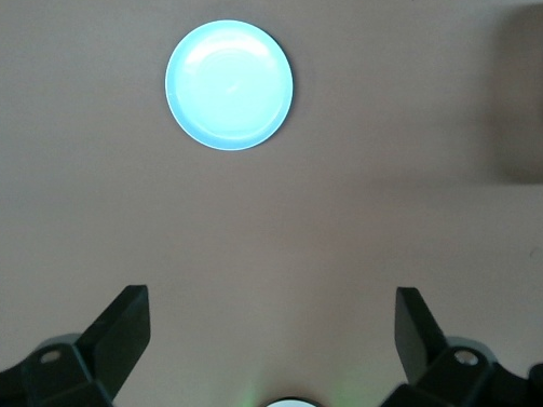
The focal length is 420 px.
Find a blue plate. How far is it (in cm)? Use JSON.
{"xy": [228, 77], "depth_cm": 61.1}
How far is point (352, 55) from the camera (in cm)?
59.9
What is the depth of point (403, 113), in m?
0.611
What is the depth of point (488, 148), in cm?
61.3
